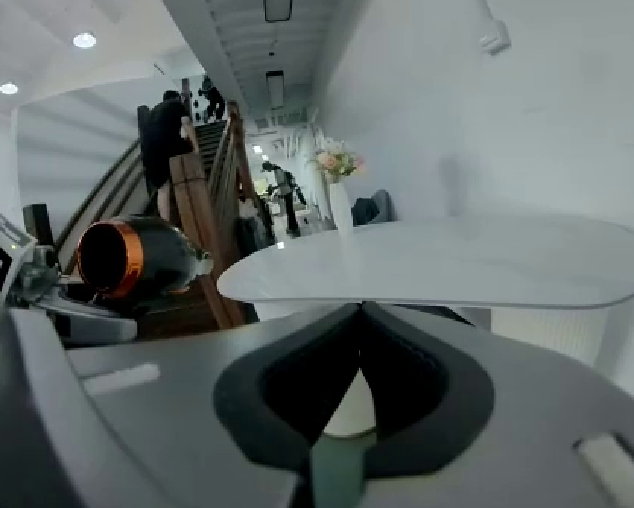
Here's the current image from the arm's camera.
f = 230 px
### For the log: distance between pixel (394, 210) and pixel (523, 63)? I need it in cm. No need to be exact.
128

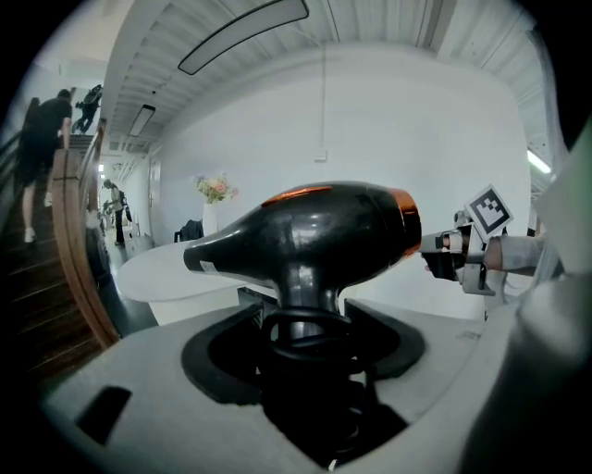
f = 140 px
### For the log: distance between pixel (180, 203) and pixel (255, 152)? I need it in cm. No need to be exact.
149

